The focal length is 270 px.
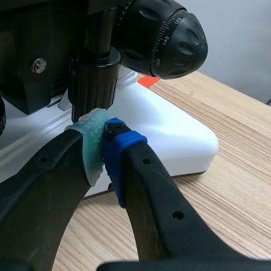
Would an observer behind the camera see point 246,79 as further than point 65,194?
Yes

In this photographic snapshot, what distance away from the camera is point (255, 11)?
104.5 centimetres

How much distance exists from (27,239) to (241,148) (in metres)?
0.278

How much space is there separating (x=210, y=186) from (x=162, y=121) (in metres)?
0.084

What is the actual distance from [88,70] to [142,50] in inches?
2.05

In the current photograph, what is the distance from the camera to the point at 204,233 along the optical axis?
0.207 ft

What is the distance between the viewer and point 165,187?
7.8cm

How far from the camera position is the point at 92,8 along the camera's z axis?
0.360 feet

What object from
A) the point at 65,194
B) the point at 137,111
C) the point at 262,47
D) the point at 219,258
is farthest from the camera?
the point at 262,47

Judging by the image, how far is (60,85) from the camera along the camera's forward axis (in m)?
0.190

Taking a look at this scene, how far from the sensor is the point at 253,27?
1.083 metres

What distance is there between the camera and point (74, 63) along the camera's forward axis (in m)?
0.138

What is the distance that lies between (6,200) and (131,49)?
5.26 inches

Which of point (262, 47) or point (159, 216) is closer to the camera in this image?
point (159, 216)

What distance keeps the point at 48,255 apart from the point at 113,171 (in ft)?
0.128

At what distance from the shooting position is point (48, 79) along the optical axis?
0.175 meters

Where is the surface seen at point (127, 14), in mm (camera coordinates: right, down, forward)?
(-5, -78, 170)

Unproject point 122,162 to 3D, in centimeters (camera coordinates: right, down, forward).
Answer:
(-0.5, 1.0, 10.3)

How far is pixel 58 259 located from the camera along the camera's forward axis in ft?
0.622

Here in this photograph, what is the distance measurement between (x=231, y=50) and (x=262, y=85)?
0.702 feet

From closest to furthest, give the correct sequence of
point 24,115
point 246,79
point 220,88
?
point 24,115 → point 220,88 → point 246,79

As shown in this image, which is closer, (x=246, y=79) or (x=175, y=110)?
(x=175, y=110)

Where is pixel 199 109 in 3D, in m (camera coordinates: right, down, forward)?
(0.082, -0.033, 0.348)
